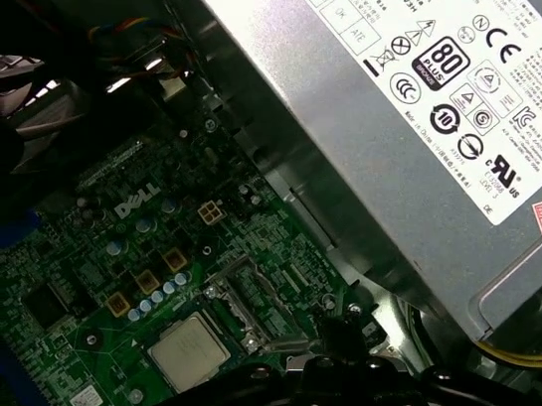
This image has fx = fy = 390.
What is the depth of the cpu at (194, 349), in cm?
20.1
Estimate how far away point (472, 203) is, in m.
0.09
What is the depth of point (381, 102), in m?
0.09
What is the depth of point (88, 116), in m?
0.15
